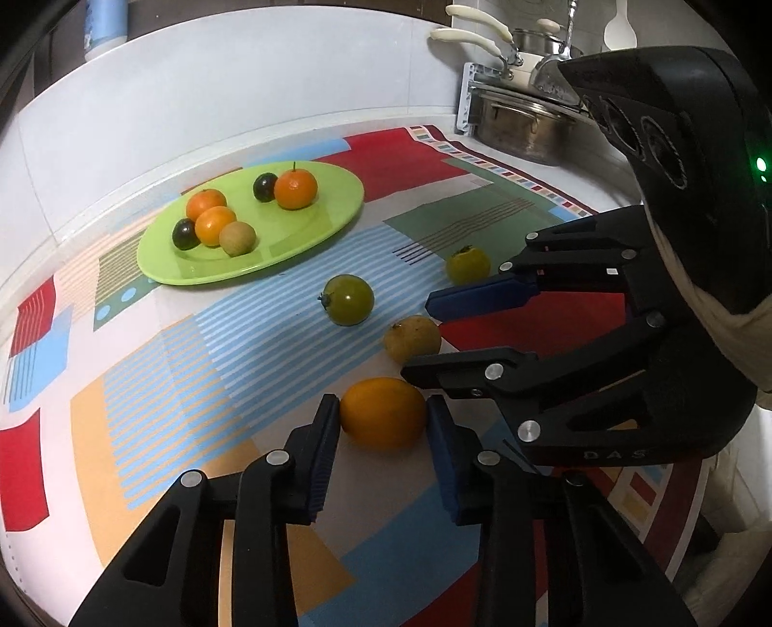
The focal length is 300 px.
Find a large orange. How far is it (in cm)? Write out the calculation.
Position in the image: (381, 410)
Endpoints: (340, 413), (426, 413)
Size in the image = 426 - 340 = 86 px
True size ~ 3.3 cm
Depth = focal length * true size / size in the image = 300 * 3.3 / 86 = 11.5 cm
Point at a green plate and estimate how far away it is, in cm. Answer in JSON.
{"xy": [285, 234], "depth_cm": 22.1}
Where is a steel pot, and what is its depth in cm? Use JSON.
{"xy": [524, 129], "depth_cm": 39.1}
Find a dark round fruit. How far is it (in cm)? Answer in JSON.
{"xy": [183, 236], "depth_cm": 19.9}
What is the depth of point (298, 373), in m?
0.146
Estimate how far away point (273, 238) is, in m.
0.217
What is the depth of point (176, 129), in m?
0.230
